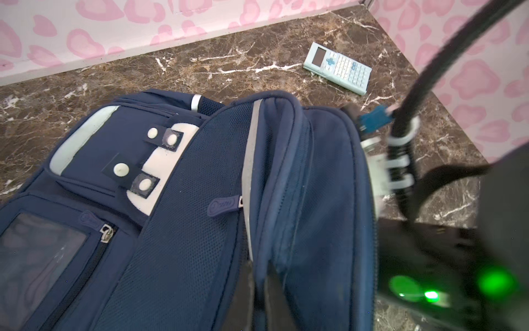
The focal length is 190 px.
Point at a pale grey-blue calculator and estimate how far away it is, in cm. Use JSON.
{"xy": [326, 62], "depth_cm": 45.4}
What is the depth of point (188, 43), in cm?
43.2
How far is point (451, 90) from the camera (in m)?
0.51
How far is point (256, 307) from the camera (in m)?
0.07
